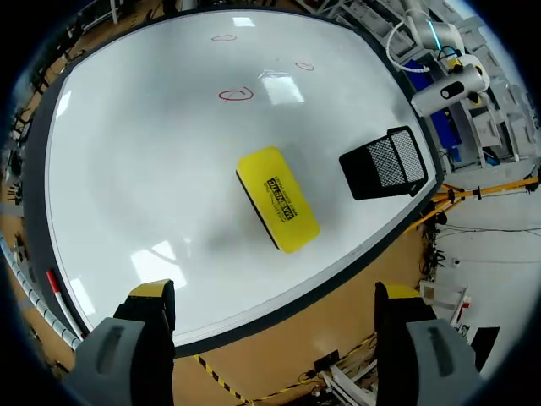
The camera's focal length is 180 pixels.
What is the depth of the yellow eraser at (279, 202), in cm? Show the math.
Physical size ≈ 10.9 cm
Opposite edges: (253, 153), (302, 245)
Size in pixels = √((302 - 253)² + (245 - 153)²) = 104 px
Distance = focal length × physical size / size in pixels = 180 × 10.9 / 104 = 18.9 cm
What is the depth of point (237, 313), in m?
0.182
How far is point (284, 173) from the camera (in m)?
0.184
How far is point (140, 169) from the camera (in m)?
0.158
